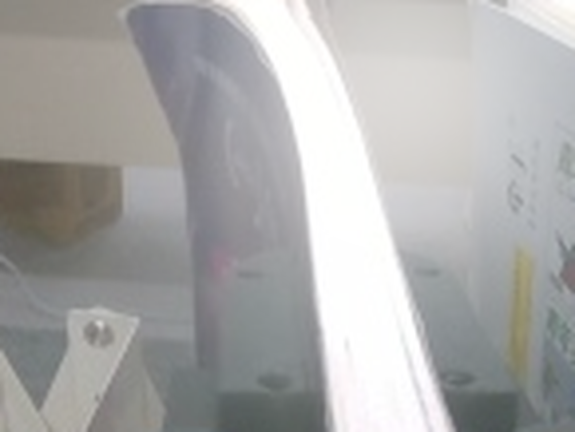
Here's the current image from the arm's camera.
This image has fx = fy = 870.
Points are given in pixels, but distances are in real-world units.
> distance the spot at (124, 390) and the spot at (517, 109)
142 millimeters
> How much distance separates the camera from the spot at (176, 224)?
2041 millimeters
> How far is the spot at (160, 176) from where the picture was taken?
2248 millimeters
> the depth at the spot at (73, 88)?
1478 millimeters
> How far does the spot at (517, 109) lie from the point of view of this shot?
181 millimeters
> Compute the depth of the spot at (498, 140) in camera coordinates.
195 millimeters
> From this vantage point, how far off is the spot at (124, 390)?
255 millimeters
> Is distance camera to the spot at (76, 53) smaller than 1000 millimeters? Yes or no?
No
